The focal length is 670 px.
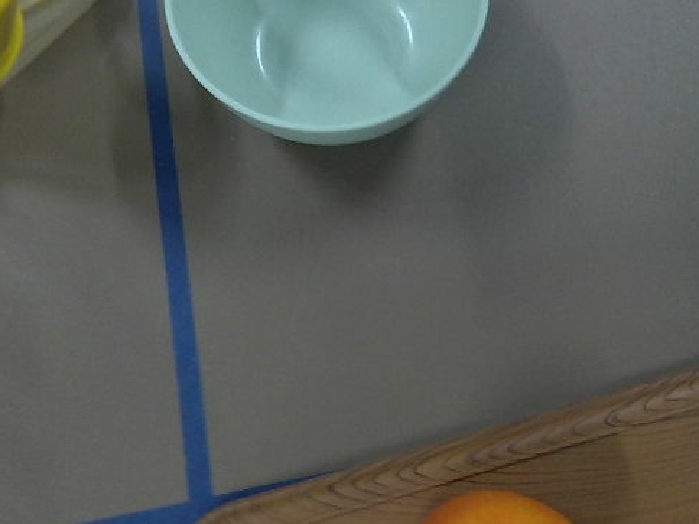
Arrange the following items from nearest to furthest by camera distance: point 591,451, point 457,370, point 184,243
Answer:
1. point 591,451
2. point 457,370
3. point 184,243

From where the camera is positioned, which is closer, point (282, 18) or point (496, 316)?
point (496, 316)

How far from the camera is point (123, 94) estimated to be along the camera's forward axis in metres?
0.334

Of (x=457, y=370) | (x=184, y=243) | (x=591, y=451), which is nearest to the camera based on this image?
(x=591, y=451)

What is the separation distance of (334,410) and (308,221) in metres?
0.087

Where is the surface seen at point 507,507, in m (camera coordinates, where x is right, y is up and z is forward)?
(0.055, -0.085, 0.233)

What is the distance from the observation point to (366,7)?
0.327 metres

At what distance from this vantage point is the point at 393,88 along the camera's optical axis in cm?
31.8

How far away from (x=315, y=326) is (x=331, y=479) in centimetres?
6.5

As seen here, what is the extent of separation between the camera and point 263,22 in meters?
0.325

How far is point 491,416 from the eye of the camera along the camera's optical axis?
28.7 centimetres

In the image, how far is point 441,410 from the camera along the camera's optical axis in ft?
0.948

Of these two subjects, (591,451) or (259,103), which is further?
(259,103)

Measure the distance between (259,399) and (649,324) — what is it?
0.575 ft

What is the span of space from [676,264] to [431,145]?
0.415 feet

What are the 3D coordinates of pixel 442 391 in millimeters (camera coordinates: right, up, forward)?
(40, -56, 291)

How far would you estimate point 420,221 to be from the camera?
1.021 feet

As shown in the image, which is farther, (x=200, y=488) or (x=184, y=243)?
(x=184, y=243)

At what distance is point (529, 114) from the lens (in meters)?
0.322

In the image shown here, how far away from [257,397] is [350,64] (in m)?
0.162

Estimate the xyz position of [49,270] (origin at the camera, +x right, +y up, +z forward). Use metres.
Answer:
(-0.135, -0.004, 0.312)

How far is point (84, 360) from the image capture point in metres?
0.301

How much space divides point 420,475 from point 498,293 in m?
0.086
